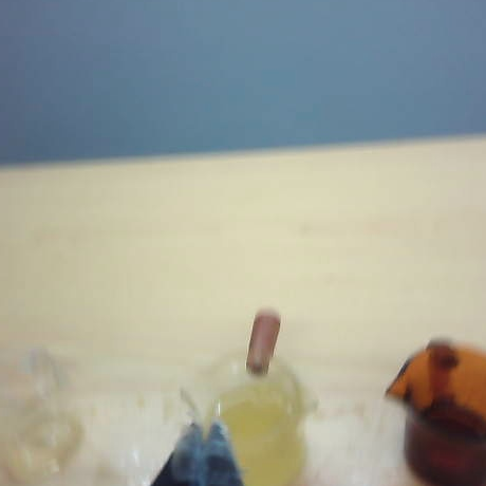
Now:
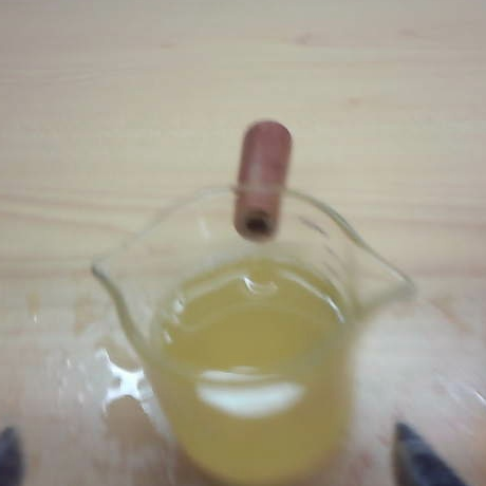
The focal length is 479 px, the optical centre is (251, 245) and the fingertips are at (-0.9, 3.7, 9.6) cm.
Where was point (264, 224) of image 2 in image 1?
[261, 369]
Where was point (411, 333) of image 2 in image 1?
[339, 425]
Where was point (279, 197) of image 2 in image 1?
[266, 357]
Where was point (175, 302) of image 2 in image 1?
[218, 407]
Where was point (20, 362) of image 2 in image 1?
[137, 437]
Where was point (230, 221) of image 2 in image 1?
[246, 362]
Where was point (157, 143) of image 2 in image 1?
[205, 306]
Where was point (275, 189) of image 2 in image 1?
[266, 354]
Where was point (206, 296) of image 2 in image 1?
[234, 405]
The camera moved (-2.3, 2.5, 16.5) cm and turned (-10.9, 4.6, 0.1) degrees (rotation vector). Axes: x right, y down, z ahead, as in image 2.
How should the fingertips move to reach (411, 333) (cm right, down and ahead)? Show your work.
In image 1: (339, 425)
Lens distortion: small
Corrected for the turn = (339, 425) rotated by (10.9, -4.6, -0.1) degrees = (296, 325)
Disparity in x = 296 - 411 = -115 px
Pixels from centre = 296 - 251 = 45 px
Depth = (focal length * move right - pixels from centre * move ahead) / disparity = (479 * (-2.3) - 45 * 16.5) / (-115) = (-1101.7 - 742.5) / (-115) = -1844.2 / (-115) = 16.0 cm
Right of the camera = (x - centre x) * depth / focal length = (411 - 251) * 16.0 / 479 = 5.3 cm
Down from the camera = (y - centre y) * depth / focal length = (333 - 245) * 16.0 / 479 = 2.9 cm
From the fingertips = (right, down, depth) - fingertips = (5.3, 2.9, 16.0) - (-0.9, 3.7, 9.6) = (6.2, -0.8, 6.4) cm
Between the fingers? no
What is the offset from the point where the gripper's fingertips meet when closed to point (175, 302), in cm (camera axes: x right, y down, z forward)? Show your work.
In image 1: (218, 407)
Lens distortion: small
Corrected for the turn = (218, 407) rotated by (10.9, -4.6, -0.1) degrees = (181, 311)
Disparity in y = 311 - 302 = 9 px, too small to triangulate
Depth ~ 17.5 cm
Right of the camera = (x - centre x) * depth / focal length = (175 - 251) * 17.5 / 479 = -2.8 cm
Down from the camera = (y - centre y) * depth / focal length = (302 - 245) * 17.5 / 479 = 2.1 cm
From the fingertips = (right, down, depth) - fingertips = (-2.8, 2.1, 17.5) - (-0.9, 3.7, 9.6) = (-1.9, -1.6, 7.9) cm
Between the fingers? no
